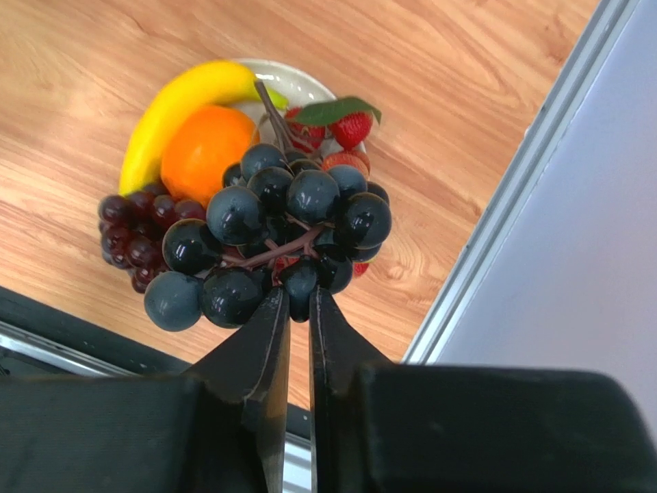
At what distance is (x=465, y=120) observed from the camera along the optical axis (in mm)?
429

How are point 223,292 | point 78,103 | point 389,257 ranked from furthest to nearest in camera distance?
point 389,257 > point 78,103 > point 223,292

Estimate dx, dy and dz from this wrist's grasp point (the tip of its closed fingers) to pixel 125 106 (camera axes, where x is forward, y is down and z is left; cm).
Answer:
(20.6, -13.3, 15.8)

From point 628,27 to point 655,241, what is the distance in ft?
0.76

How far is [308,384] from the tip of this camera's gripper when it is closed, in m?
0.31

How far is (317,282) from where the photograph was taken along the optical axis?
0.14 metres

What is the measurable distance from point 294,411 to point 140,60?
1.174ft

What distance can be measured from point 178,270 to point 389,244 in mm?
311

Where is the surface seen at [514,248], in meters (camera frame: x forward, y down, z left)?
(0.443, 0.002, -0.181)

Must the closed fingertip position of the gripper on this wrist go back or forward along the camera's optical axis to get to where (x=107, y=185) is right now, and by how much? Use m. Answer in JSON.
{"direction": "forward", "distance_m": 0.213}

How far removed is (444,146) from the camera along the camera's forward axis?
428 millimetres

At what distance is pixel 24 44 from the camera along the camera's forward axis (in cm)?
32.9

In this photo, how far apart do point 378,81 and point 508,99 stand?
0.13 metres

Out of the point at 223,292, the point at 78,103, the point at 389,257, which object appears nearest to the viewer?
the point at 223,292

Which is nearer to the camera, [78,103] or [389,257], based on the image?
[78,103]

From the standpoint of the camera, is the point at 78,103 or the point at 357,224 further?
the point at 78,103

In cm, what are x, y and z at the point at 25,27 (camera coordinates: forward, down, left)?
(32.8, -17.3, 23.9)

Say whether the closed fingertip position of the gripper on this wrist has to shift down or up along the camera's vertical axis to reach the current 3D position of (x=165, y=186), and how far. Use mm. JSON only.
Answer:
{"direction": "up", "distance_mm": 61}

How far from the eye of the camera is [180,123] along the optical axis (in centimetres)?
32.6

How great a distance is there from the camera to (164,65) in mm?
357

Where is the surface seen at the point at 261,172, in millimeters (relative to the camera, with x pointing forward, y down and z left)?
(148, -25, 23)

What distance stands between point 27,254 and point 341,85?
1.015 ft

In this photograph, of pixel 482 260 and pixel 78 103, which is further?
pixel 482 260

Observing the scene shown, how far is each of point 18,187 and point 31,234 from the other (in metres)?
0.04

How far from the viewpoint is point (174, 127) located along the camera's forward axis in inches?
12.81

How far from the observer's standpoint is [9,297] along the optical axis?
1.200 feet

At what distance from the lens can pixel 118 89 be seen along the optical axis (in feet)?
1.15
